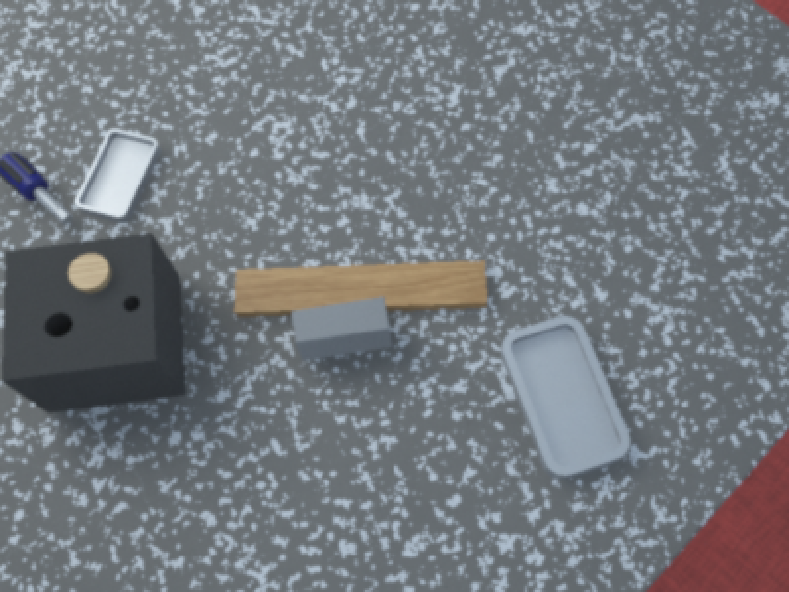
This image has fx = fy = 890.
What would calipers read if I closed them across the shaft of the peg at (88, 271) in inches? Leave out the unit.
1.1
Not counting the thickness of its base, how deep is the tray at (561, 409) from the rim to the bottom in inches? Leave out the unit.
0.3
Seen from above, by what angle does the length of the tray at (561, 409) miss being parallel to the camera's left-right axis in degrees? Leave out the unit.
72
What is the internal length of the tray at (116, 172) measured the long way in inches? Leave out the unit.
2.8
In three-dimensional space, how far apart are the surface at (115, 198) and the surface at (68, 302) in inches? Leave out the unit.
5.6
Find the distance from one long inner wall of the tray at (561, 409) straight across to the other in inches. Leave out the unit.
2.0
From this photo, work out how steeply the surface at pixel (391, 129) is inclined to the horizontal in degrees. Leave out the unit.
0
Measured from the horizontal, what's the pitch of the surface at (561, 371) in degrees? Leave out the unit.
0
